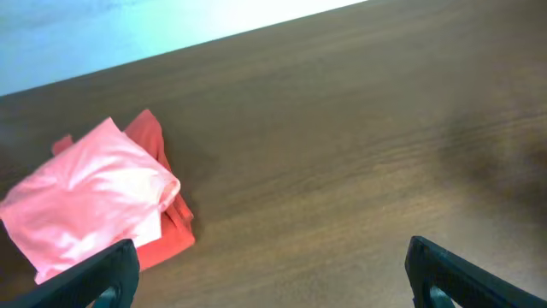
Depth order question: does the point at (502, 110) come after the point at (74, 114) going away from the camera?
No

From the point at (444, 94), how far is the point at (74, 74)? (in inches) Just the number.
29.6

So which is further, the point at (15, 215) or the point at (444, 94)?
point at (444, 94)

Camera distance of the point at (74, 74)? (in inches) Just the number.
24.0

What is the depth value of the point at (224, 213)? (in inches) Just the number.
15.7

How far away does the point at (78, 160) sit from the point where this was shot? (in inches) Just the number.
14.5

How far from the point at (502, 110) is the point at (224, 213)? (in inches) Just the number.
18.5

